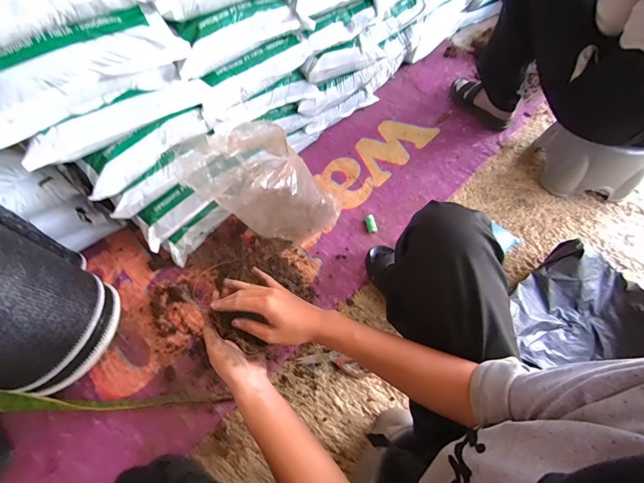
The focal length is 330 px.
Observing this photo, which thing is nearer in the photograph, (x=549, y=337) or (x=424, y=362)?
(x=424, y=362)

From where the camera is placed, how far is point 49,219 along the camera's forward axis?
0.785m

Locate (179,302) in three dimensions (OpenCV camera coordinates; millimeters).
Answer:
(-357, 153, 822)

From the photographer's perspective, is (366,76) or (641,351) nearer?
(641,351)

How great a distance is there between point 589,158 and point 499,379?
0.801 meters

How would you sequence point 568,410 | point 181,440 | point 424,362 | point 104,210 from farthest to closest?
point 104,210 > point 181,440 > point 424,362 > point 568,410

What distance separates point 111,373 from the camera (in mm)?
752

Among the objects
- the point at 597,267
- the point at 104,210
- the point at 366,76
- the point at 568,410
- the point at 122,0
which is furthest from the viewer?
the point at 366,76

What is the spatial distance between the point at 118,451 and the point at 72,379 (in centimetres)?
17.9

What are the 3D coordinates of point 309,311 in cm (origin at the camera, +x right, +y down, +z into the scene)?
(-1.6, 9.2, 43.1)

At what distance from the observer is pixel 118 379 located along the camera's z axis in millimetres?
744

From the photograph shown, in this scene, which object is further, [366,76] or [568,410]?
[366,76]

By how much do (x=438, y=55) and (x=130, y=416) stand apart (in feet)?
4.811

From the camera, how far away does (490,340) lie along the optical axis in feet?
1.267

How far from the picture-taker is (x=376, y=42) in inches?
40.53

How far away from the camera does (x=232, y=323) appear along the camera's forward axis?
0.430m

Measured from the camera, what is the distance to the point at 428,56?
4.089 ft

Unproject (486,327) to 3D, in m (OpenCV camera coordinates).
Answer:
(0.191, 0.099, 0.382)

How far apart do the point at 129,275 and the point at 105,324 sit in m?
0.183

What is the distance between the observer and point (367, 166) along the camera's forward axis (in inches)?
40.36

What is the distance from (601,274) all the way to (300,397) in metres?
0.749

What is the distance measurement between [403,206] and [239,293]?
25.22 inches

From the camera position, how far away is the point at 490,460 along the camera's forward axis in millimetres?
277
